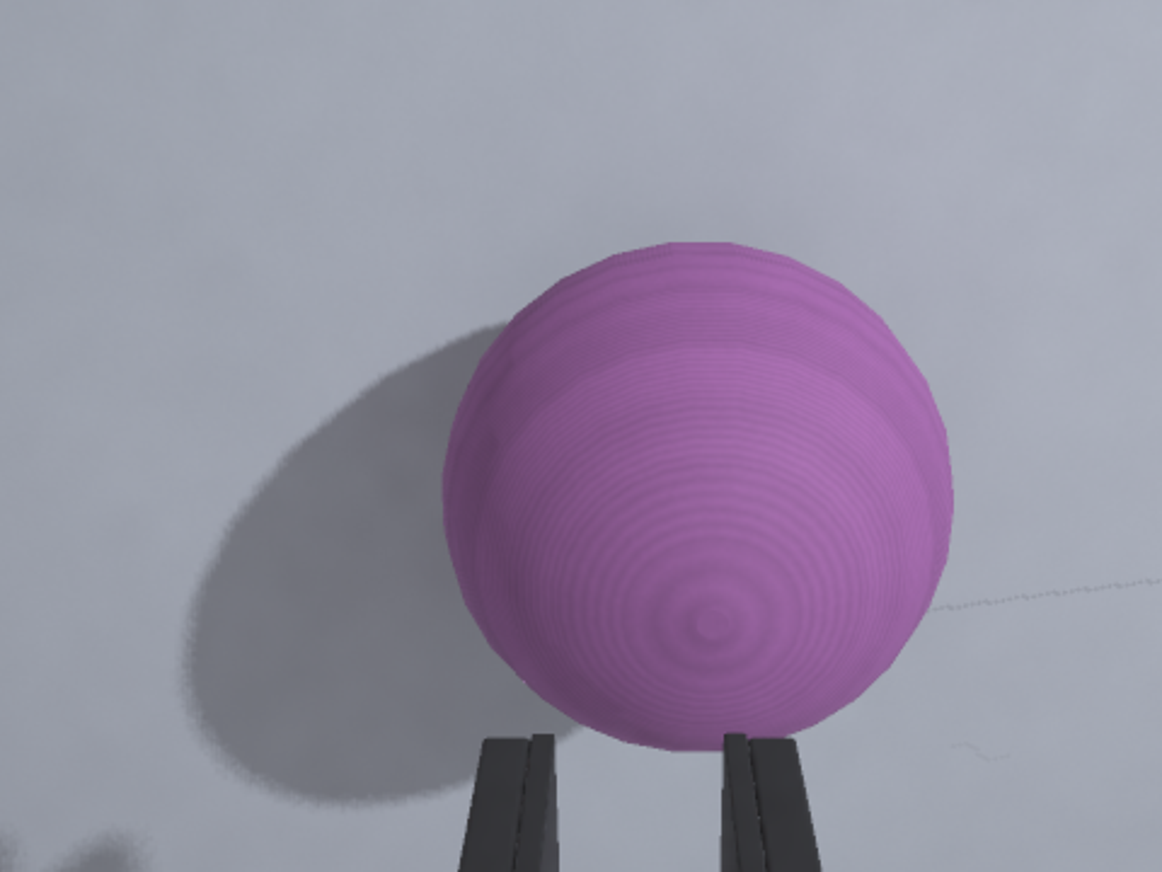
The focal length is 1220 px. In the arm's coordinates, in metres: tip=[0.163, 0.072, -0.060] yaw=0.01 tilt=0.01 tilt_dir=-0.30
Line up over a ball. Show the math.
Ball: at (698, 495)
Spot straight below the gripper: (635, 637)
Offset right in the picture ≈ 0.006 m
Offset up in the picture ≈ 0.014 m
Picture right, in the arm's axes = (cos(yaw), sin(yaw)) = (cos(0.01), sin(0.01)) = (1.000, 0.010)
Picture up, in the arm's axes = (-sin(yaw), cos(yaw)) = (-0.010, 1.000)
Move = offset right * picture right + offset up * picture up = 0.006 * (1.000, 0.010) + 0.014 * (-0.010, 1.000) = (0.006, 0.014) m
Goal = tip + move = (0.163, 0.072) + (0.006, 0.014) = (0.169, 0.086) m
Distance to move = sqrt(0.006^2 + 0.014^2) = 0.015 m
Already lined up (within 0.02 m)? 0.015 < 0.02, so yes
